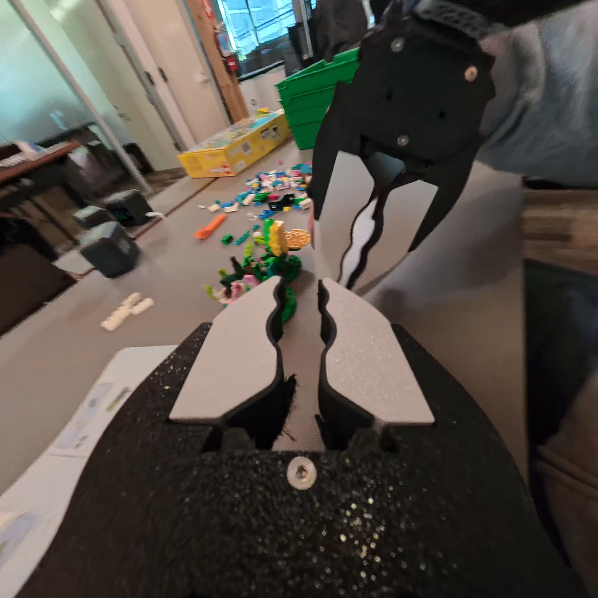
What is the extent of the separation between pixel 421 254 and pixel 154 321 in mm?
296

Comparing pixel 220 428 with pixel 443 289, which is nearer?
pixel 220 428

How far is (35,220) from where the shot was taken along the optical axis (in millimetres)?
2859

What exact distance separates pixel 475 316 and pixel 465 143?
11.5cm

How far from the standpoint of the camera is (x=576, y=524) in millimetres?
158

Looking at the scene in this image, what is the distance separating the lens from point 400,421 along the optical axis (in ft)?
0.206

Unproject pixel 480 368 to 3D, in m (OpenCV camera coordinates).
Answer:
(0.115, 0.044, 0.160)

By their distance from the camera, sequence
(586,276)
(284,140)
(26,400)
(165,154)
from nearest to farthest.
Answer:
(26,400) < (586,276) < (284,140) < (165,154)

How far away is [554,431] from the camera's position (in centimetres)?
23.8

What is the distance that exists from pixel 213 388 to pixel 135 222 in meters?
0.601

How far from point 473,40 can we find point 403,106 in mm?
39

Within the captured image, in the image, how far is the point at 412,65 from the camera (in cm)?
12.8

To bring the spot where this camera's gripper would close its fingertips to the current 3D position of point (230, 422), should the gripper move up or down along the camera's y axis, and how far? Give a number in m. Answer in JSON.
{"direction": "down", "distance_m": 0.040}

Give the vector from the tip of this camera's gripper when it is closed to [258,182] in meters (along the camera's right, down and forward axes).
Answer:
(-0.079, -0.217, 0.345)

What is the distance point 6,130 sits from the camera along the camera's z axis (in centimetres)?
256.7

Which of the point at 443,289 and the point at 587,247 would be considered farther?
the point at 587,247

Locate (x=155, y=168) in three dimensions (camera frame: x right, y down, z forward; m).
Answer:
(-2.652, -2.416, 4.640)

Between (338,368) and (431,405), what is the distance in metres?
0.026

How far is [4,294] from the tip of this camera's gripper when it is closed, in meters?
0.580

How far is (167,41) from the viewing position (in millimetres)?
3667

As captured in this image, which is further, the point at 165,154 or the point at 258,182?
the point at 165,154

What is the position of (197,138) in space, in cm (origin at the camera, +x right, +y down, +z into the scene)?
(-172.8, -275.0, 428.9)

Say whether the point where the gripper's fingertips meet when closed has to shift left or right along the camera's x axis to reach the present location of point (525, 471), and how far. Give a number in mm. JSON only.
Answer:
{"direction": "right", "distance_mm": 110}

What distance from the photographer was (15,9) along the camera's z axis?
2443mm

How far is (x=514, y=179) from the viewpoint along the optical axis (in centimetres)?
28.3

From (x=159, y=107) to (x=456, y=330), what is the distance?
5.085 meters

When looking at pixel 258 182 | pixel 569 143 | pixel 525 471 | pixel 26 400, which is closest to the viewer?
pixel 525 471
